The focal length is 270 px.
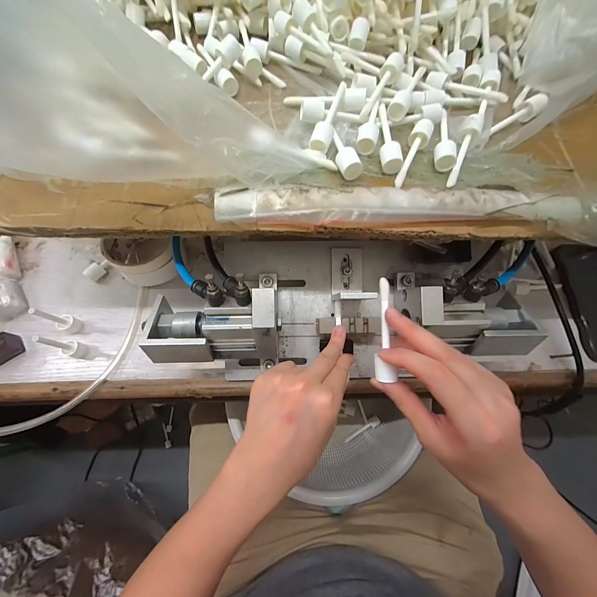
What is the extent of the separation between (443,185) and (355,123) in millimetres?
103

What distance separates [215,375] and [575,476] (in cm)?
143.2

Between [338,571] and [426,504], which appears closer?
[338,571]

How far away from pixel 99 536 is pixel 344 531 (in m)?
0.465

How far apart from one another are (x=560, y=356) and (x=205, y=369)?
1.425 ft

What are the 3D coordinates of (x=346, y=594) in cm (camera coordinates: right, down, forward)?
(5.0, 30.8, 28.2)

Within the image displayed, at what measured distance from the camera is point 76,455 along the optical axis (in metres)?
0.884

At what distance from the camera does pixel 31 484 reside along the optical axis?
32.40 inches

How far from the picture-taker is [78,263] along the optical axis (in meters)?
0.380

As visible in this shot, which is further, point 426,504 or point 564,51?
point 426,504

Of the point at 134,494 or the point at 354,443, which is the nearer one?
the point at 354,443

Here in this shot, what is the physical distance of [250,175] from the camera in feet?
0.680

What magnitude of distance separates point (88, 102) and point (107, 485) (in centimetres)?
77.8

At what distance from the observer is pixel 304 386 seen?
0.197 metres

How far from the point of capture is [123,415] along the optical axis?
35.22 inches

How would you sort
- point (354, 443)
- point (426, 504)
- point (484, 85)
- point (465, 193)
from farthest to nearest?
point (354, 443), point (426, 504), point (484, 85), point (465, 193)

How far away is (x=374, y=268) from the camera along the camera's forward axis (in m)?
0.318

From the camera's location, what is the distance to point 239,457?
0.206 m

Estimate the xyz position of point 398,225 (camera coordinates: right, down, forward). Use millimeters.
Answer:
(84, -61, 226)

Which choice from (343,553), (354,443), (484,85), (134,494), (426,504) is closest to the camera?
(484,85)

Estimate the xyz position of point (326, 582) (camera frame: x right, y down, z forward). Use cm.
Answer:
(3.0, 30.8, 29.3)

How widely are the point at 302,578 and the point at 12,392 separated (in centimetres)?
39.1

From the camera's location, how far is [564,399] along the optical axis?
0.339 metres
